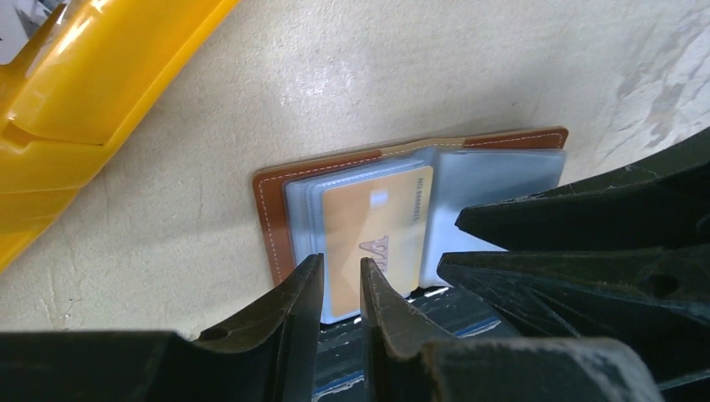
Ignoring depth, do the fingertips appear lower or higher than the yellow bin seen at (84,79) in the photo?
lower
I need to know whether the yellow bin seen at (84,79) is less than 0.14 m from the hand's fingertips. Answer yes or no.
yes
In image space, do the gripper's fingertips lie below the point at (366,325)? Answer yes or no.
no
